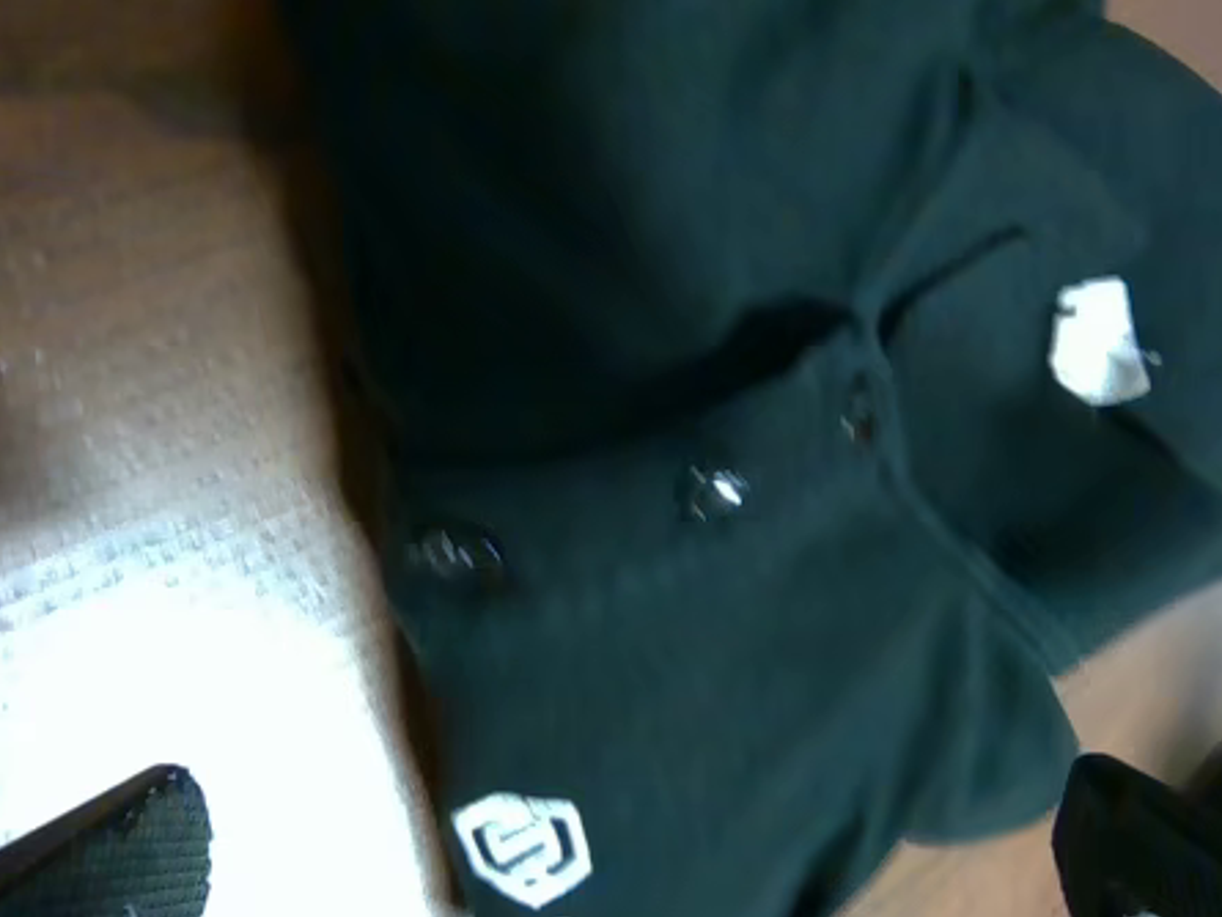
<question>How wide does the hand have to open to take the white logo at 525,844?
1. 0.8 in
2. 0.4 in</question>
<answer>1</answer>
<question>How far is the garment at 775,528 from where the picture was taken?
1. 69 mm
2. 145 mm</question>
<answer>2</answer>
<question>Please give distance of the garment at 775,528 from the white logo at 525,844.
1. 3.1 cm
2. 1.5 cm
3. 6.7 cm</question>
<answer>3</answer>
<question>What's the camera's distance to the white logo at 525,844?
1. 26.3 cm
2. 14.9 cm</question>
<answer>2</answer>
